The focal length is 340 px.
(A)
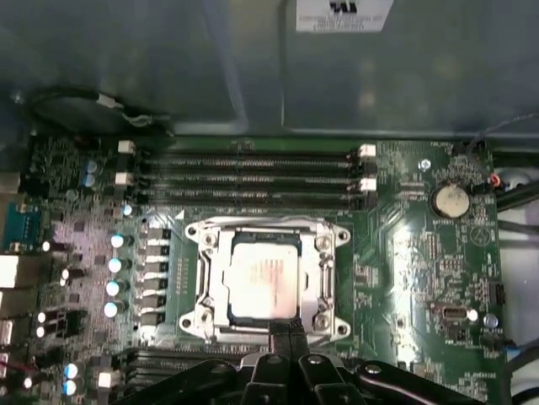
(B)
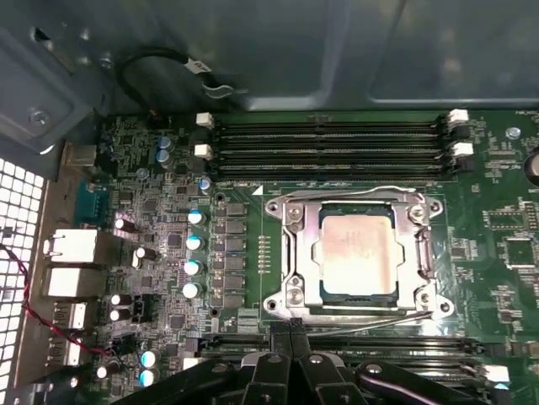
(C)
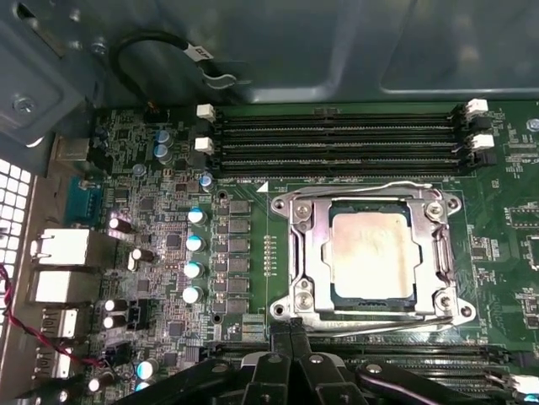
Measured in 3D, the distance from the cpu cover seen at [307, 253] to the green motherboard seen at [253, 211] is 0.038 m.
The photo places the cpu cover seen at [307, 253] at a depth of 0.173 m.
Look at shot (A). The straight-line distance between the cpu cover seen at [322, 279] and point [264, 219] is 0.050 m.
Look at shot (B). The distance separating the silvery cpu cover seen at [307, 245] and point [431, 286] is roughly 0.070 m.
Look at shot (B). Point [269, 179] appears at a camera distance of 0.201 m.
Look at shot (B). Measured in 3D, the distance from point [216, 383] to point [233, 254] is 0.095 m.
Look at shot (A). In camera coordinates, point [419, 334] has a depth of 0.197 m.
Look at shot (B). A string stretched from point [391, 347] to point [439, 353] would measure 0.025 m.
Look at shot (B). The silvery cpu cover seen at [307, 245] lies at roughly 0.186 m from the camera.
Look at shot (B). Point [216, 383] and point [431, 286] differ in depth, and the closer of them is point [216, 383].
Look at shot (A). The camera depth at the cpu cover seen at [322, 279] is 0.198 m.
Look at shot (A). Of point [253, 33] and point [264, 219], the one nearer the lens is point [253, 33].
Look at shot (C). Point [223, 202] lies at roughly 0.187 m from the camera.
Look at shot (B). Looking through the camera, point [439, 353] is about 0.173 m away.
